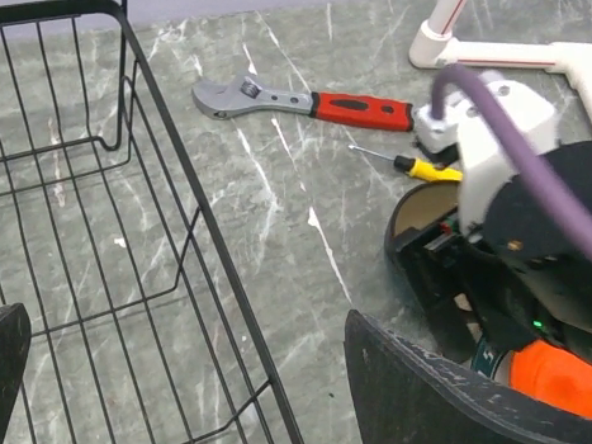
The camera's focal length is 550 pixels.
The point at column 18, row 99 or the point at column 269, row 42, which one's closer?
The point at column 18, row 99 is nearer the lens.
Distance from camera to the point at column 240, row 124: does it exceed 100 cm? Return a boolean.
False
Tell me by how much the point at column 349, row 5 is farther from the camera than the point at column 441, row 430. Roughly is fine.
Looks like 60 cm.
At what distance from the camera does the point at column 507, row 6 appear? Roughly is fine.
The camera is 75 cm from the point at column 507, row 6.
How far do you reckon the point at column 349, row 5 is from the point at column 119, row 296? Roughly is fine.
Roughly 46 cm.
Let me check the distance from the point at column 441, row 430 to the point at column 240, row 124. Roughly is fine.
roughly 50 cm
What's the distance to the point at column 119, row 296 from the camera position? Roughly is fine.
44 cm or so.
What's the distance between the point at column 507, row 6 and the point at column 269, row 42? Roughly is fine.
Just about 32 cm.
